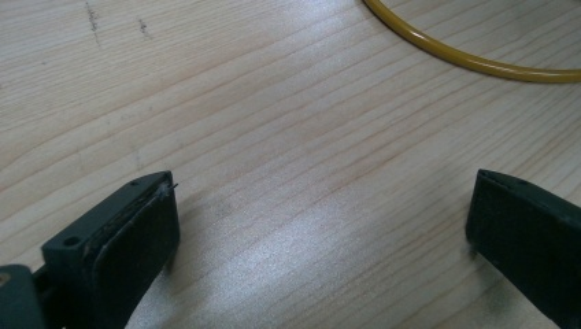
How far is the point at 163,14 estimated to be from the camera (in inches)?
5.71

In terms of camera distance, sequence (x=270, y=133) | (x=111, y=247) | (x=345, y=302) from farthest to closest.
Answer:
(x=270, y=133) → (x=345, y=302) → (x=111, y=247)

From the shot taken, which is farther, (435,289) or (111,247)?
(435,289)

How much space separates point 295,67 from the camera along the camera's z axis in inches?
5.26

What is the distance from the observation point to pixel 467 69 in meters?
0.134

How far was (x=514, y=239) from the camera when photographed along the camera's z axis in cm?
7.1

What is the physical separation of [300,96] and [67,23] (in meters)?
0.120

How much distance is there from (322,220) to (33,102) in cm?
13.1

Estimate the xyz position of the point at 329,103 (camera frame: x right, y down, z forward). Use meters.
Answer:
(0.017, -0.026, 0.127)

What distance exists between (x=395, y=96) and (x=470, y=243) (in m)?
0.065

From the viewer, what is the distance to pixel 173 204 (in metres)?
0.088

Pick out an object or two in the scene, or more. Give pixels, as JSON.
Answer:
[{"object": "ring", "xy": [465, 62]}]

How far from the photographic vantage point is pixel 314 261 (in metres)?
0.103

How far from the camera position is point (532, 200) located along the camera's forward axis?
68mm

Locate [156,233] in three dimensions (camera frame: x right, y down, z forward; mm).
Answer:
(-36, 18, 79)

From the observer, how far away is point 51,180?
11.2 cm

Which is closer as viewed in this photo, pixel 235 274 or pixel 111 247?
pixel 111 247
